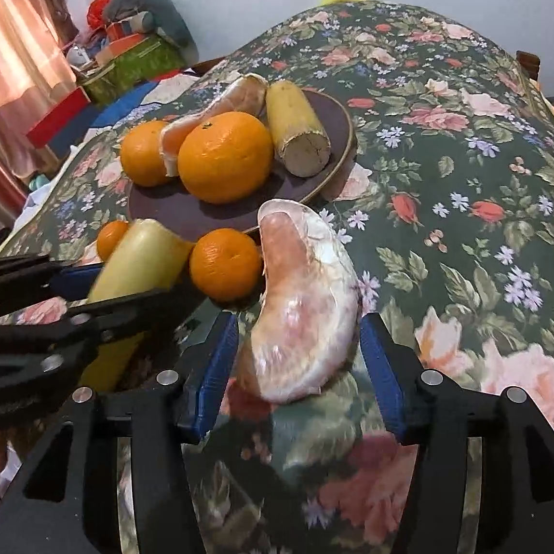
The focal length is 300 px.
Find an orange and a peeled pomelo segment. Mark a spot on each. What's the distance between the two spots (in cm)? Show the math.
Orange: at (226, 155), depth ≈ 17.0 cm
Peeled pomelo segment: at (299, 341), depth ≈ 10.8 cm
Offset across the image ≈ 9.9 cm
Depth offset = 17.0 − 10.8 = 6.2 cm
Distance = √(offset across the image² + depth offset²) = √(9.9² + 6.2²) = 11.7 cm
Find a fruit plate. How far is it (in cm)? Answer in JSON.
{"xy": [178, 210], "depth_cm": 22.1}
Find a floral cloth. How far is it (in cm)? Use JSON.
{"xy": [465, 214], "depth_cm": 17.2}
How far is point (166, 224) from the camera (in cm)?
21.3
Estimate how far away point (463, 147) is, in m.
0.20
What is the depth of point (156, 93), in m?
0.88
